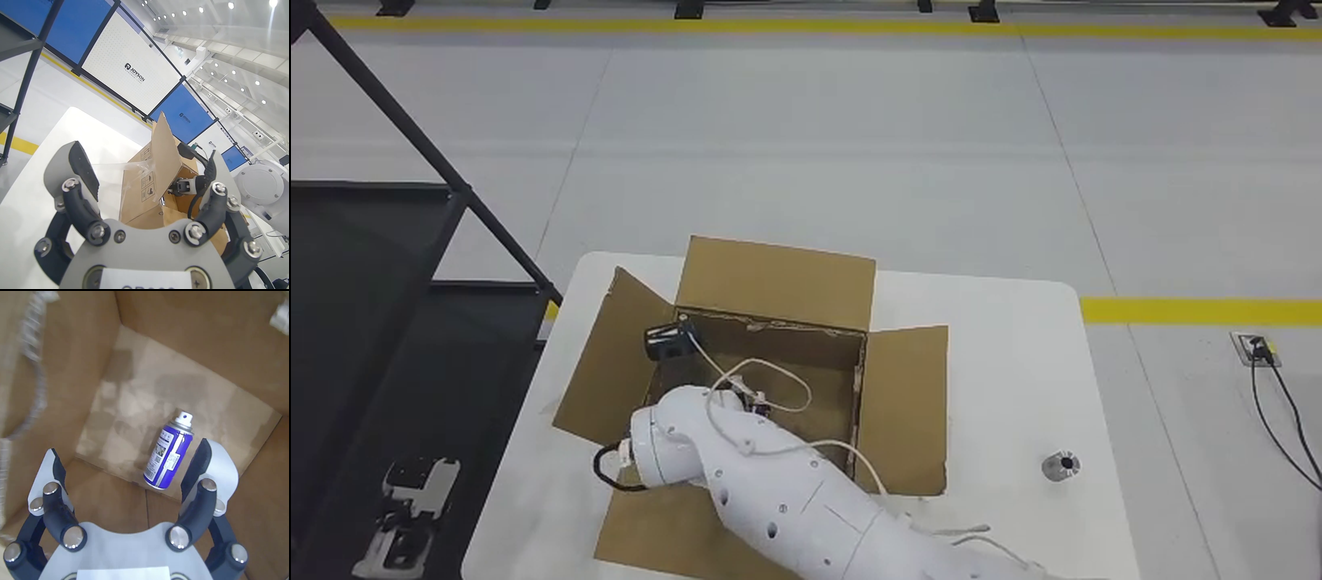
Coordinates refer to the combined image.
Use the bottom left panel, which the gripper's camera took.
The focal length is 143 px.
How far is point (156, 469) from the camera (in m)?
0.20
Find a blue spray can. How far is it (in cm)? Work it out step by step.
Pixel: (169, 453)
Endpoints: (150, 487), (188, 412)
Size in pixels = √((188 - 150)² + (487 - 412)²) = 84 px
Real size ≈ 11.7 cm
Depth = focal length × real size / size in pixels = 143 × 11.7 / 84 = 19.9 cm
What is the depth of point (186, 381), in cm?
20.8
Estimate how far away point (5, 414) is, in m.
0.08
